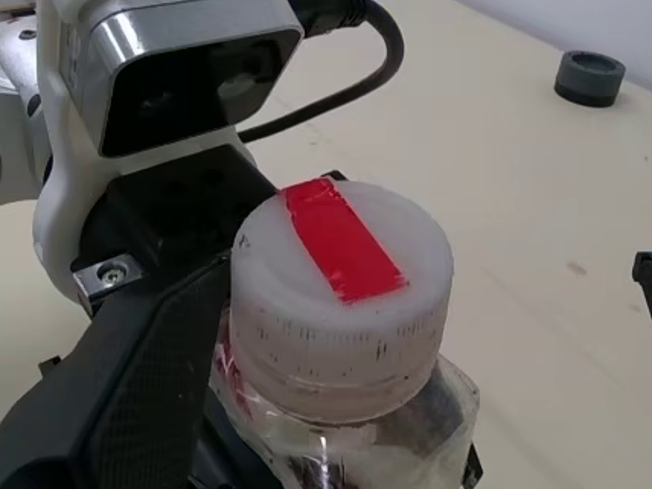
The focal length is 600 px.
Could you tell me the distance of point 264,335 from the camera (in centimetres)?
10.2

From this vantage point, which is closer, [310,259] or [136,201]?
[310,259]

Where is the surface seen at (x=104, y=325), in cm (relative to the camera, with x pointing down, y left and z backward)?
(1.0, 2.6, -7.5)

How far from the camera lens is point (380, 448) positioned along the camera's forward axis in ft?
0.379

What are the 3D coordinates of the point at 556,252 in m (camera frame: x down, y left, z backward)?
(0.005, -0.154, -0.391)

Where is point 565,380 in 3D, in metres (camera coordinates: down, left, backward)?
(0.071, -0.125, -0.307)

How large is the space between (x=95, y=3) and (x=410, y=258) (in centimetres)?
7.1

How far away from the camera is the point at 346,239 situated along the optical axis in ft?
0.350

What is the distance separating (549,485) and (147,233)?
208 mm

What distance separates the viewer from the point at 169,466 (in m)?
0.076

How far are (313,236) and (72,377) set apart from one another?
50 mm

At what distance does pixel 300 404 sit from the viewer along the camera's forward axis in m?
0.108

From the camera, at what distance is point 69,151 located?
148 mm

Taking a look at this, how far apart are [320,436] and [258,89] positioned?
8.0 centimetres

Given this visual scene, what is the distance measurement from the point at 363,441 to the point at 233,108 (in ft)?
0.273

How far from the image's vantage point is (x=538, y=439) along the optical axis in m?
0.278

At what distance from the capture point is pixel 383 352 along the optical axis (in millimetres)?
99

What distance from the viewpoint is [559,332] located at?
1.094ft

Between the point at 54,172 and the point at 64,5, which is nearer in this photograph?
the point at 64,5

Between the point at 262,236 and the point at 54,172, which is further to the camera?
the point at 54,172

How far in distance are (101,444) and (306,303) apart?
42mm
